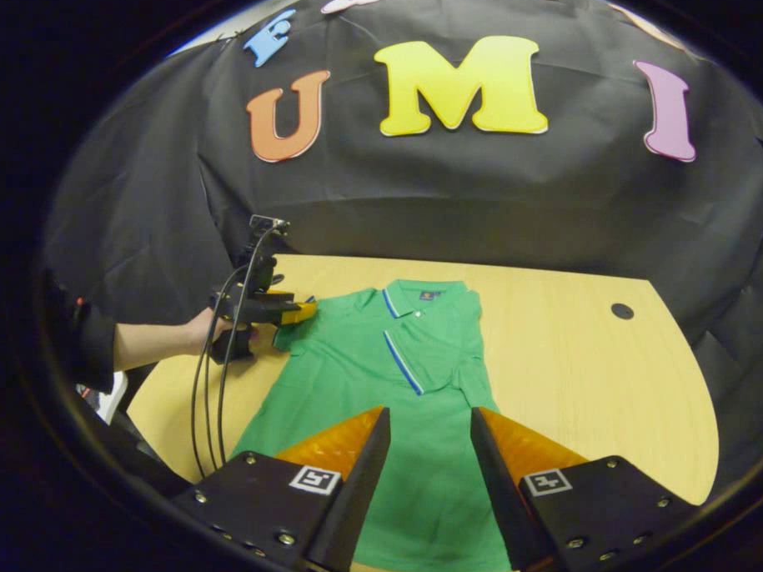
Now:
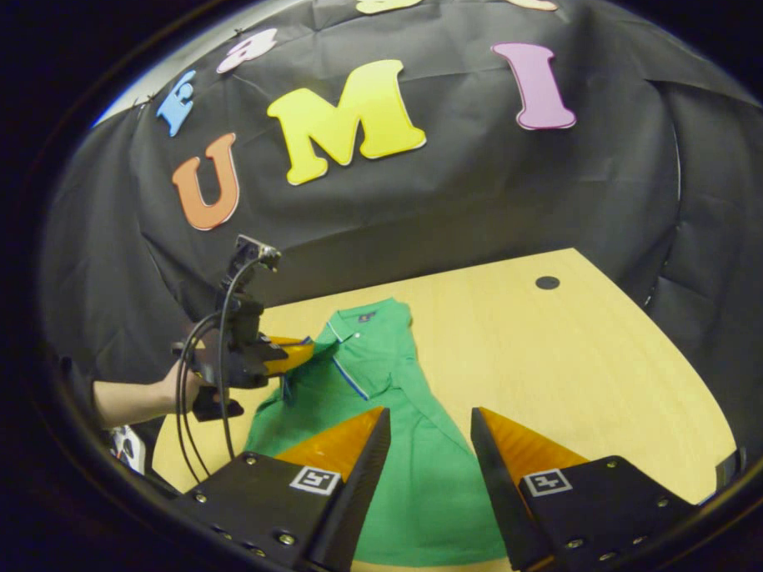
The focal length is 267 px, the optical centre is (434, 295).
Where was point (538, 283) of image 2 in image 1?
[613, 308]
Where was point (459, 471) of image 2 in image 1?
hidden
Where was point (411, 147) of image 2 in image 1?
[529, 130]
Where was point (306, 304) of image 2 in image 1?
[361, 262]
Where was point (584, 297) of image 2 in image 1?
[651, 335]
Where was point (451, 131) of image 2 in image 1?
[576, 128]
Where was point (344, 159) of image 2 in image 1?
[452, 123]
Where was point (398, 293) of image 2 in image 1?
[469, 278]
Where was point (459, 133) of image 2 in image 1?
[583, 133]
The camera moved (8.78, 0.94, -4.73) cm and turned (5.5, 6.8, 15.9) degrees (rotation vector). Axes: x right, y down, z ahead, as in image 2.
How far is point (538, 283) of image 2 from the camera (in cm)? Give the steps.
Same point in image 1: (613, 308)
Lens distortion: too large to triangulate
Estimated depth: about 55.6 cm
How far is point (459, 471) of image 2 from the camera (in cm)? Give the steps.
Same point in image 1: hidden, so can't triangulate
Estimated depth: about 25.0 cm
